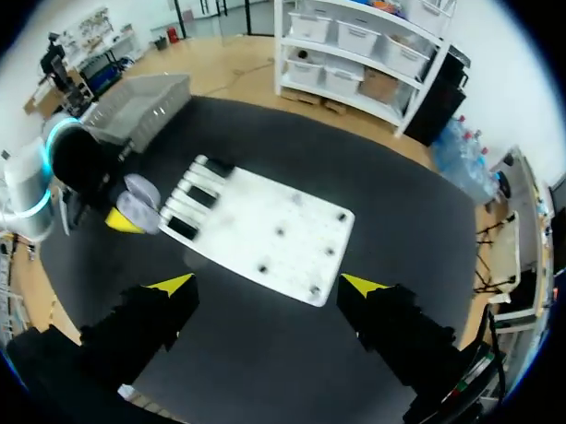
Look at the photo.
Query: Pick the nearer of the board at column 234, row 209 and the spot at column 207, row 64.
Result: the board at column 234, row 209
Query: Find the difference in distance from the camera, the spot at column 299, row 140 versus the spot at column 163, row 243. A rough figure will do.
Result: 4 in
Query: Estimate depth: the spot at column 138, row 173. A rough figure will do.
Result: 13 in
